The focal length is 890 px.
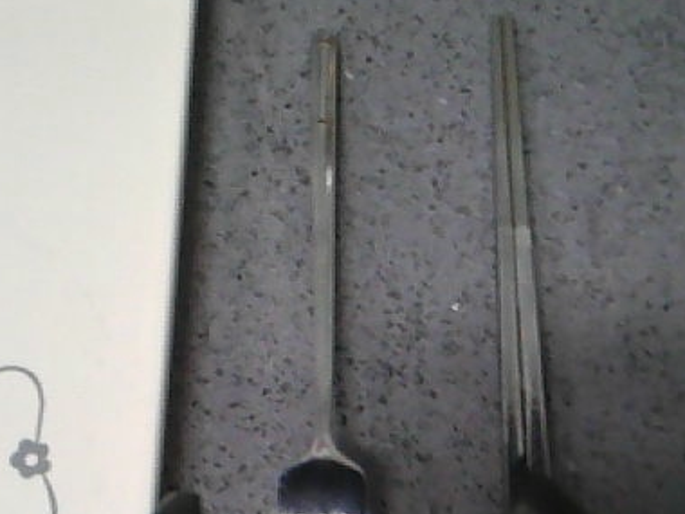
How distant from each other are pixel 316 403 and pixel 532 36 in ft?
0.446

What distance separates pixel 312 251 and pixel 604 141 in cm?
9.4

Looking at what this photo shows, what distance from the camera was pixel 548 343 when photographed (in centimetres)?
25.0

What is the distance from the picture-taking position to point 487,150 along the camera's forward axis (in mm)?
275

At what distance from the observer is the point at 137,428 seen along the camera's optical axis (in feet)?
0.825

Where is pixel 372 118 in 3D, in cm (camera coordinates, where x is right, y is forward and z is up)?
(0.9, 28.4, 4.4)

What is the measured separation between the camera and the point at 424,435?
245mm

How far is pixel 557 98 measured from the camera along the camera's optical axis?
279 millimetres

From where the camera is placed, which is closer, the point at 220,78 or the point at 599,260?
the point at 599,260

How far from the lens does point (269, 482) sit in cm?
24.5

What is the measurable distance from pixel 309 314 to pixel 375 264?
0.99 inches

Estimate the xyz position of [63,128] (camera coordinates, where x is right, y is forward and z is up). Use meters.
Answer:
(-0.091, 0.293, 0.042)

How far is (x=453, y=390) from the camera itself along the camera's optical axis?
0.815ft

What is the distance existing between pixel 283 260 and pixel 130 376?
5.7 cm

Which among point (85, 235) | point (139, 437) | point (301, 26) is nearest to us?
point (139, 437)

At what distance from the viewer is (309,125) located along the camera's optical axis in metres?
0.285

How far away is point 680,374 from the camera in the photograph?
0.796 ft

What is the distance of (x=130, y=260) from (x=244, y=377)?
0.052 metres

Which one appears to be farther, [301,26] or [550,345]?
[301,26]

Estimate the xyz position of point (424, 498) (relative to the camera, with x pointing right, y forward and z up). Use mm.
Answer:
(22, 238, -66)

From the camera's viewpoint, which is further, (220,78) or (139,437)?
(220,78)

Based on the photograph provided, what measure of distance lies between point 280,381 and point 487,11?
138 mm

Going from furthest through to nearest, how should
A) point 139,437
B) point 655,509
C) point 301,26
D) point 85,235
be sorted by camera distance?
1. point 301,26
2. point 85,235
3. point 139,437
4. point 655,509
